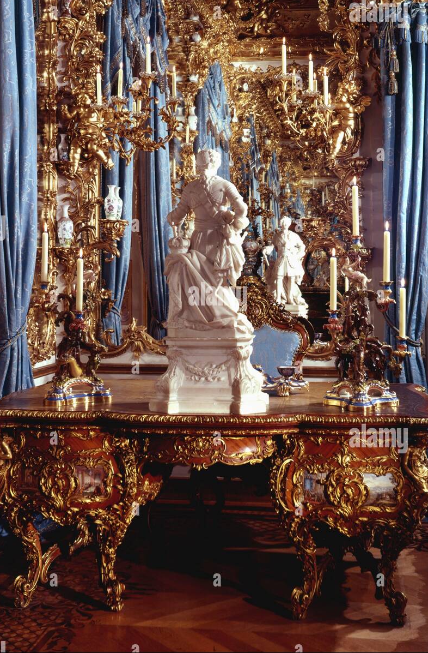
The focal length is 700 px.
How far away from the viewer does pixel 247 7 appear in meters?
5.90

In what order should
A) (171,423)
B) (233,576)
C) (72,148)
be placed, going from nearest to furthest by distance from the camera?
(171,423) < (233,576) < (72,148)

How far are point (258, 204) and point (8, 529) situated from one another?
119 inches

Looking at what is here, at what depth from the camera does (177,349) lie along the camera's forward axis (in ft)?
11.5

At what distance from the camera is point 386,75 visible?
18.7ft

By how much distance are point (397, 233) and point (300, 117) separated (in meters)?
1.23

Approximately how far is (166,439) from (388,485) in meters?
1.07

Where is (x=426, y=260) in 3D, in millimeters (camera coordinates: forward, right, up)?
(5649, 1709, 530)

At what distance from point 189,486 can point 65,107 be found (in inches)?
116

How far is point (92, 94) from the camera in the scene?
5249 millimetres

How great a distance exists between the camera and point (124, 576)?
4117mm

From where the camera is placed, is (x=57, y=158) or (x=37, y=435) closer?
(x=37, y=435)

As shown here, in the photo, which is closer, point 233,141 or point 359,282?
point 359,282

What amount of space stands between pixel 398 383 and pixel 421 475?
150 centimetres

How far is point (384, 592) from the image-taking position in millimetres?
3525

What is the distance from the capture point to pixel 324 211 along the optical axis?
566 centimetres

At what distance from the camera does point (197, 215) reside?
3712mm

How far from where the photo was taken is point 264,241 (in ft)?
18.2

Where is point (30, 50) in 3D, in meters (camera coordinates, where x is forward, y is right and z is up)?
(4.60, -1.20, 1.80)

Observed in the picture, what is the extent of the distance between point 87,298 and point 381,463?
8.90 feet

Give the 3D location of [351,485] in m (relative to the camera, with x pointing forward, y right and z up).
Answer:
(3.33, 0.65, -0.75)

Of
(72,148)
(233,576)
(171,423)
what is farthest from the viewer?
(72,148)

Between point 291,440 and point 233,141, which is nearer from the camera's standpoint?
point 291,440
